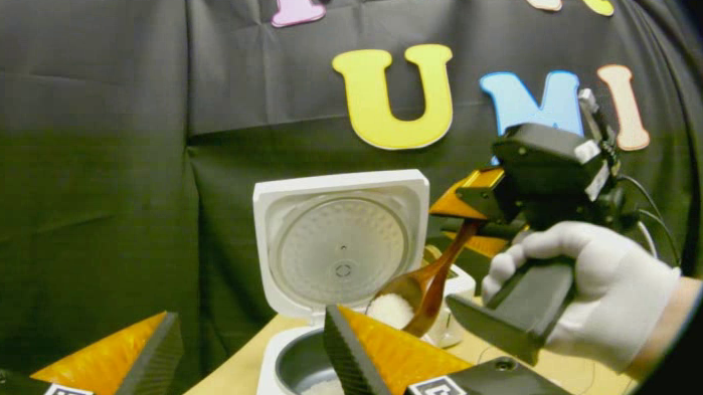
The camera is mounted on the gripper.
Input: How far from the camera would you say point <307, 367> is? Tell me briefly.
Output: Approximately 47.0 centimeters.
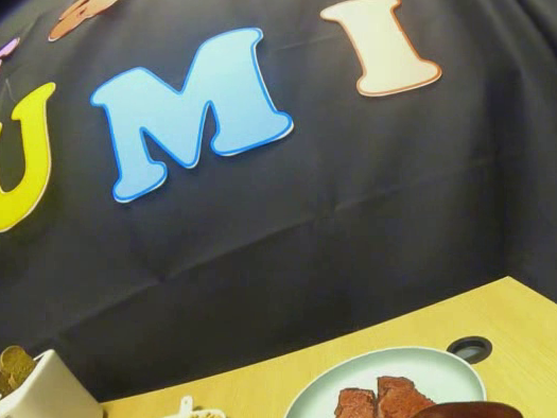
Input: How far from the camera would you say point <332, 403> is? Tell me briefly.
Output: Approximately 28.8 centimeters.
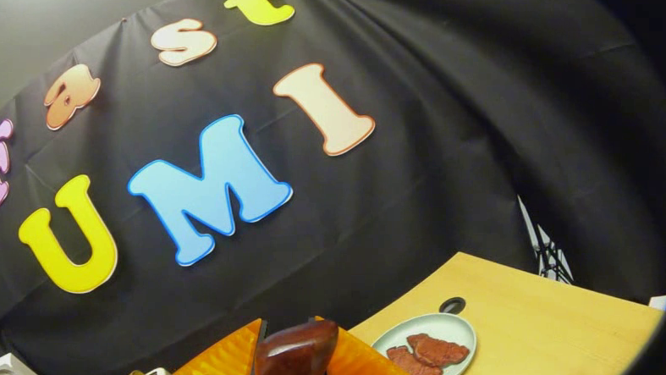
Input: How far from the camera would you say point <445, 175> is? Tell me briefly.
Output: Approximately 76.7 centimeters.
